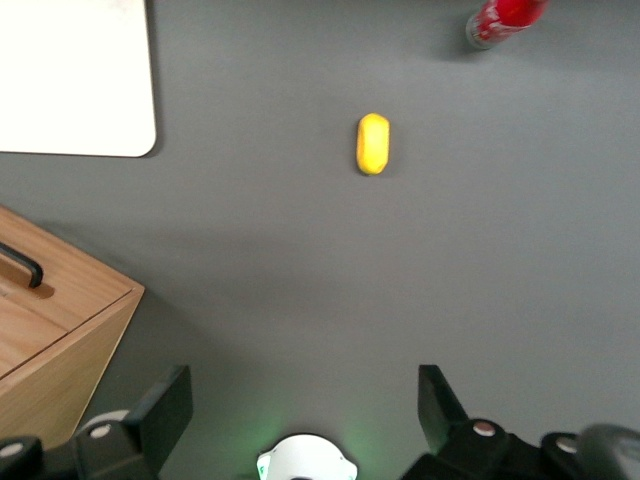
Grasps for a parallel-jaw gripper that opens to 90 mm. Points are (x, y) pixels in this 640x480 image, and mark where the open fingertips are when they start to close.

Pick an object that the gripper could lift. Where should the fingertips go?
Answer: [[350, 144], [393, 144]]

